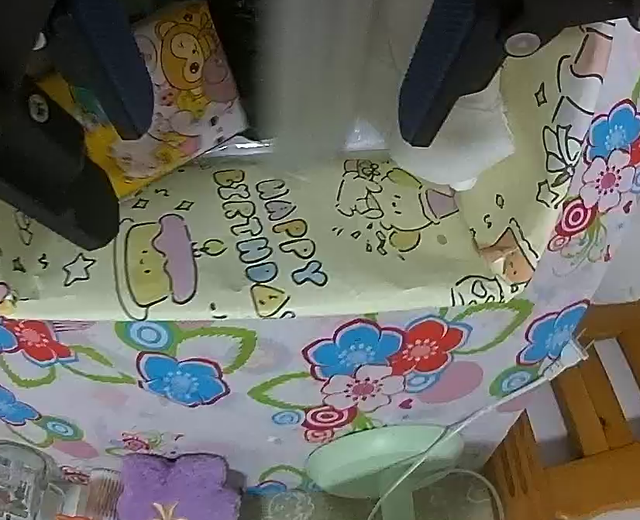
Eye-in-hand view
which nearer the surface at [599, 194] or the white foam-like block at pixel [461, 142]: white foam-like block at pixel [461, 142]
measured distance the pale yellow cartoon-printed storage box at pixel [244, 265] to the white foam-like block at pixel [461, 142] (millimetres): 83
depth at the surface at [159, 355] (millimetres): 337
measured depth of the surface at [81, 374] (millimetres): 352
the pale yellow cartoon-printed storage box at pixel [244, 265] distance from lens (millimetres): 163
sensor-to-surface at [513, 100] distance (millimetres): 136
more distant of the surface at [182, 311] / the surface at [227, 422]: surface at [227, 422]
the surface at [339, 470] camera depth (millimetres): 459
